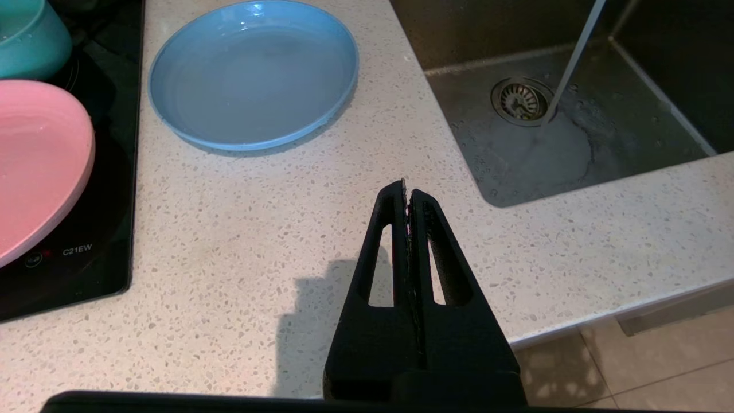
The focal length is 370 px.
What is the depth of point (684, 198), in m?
0.314
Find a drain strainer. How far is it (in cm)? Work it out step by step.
Location: (520, 95)
Endpoints: (492, 89), (546, 110)
Span in the image = √((546 − 492)² + (110 − 89)²) = 58 px
Actual span ≈ 10.0 cm
Depth = focal length × actual span / span in the image = 370 × 10.0 / 58 = 63.8 cm
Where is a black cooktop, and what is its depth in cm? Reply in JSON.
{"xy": [72, 270], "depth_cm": 28.6}
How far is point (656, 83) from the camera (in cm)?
63.7
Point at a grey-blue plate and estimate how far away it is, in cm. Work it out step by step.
Location: (253, 79)
Endpoints: (148, 87), (357, 64)
Span in the image = √((357 − 148)² + (87 − 64)²) = 210 px
Actual span ≈ 19.9 cm
Depth = focal length × actual span / span in the image = 370 × 19.9 / 210 = 35.1 cm
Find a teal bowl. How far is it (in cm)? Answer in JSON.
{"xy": [34, 33], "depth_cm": 33.4}
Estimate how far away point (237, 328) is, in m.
0.274
